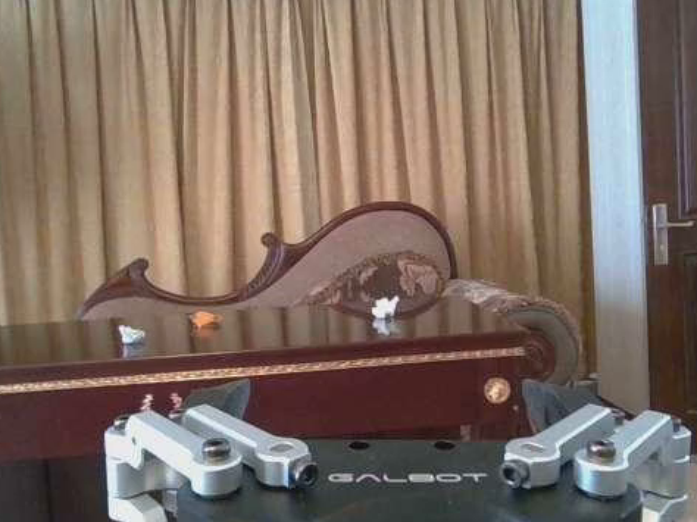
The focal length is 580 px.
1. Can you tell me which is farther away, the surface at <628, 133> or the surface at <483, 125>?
the surface at <483, 125>
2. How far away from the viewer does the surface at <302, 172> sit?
around 3.00 m
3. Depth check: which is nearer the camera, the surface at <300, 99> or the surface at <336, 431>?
the surface at <336, 431>
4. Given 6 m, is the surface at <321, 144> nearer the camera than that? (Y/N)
Y
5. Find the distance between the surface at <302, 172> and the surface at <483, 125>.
around 1.01 m
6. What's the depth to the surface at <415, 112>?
around 3.08 m
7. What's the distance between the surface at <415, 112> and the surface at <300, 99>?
around 0.62 m
